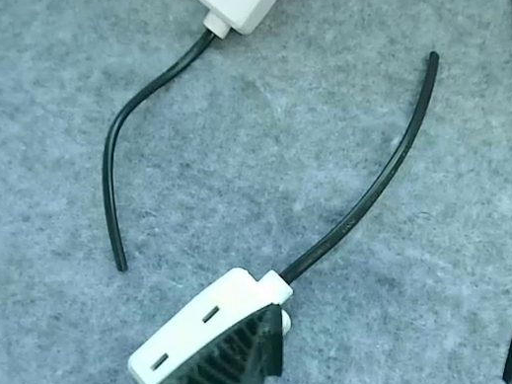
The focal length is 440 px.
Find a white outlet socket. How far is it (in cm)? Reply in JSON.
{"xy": [204, 329], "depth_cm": 14.8}
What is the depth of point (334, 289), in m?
0.170
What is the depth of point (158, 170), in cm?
19.3
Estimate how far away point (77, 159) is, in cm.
19.7
